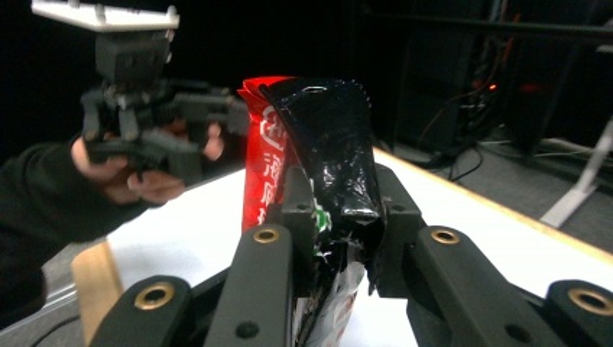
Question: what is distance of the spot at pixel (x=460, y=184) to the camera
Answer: approximately 1.67 metres

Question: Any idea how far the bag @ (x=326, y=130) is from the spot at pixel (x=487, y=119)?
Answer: approximately 2.25 metres

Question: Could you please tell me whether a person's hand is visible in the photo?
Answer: Yes, on the left.

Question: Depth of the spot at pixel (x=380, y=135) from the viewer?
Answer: approximately 1.88 metres

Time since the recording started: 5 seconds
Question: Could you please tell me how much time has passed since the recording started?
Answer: 5 seconds

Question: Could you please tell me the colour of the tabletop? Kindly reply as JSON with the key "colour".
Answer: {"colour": "white"}

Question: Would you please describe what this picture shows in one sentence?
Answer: A dark gripper holds shiny red and black packaging above a table, while a person's hand holds another gripper-like device on the left.

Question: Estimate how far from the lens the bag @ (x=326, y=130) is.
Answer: approximately 0.10 metres

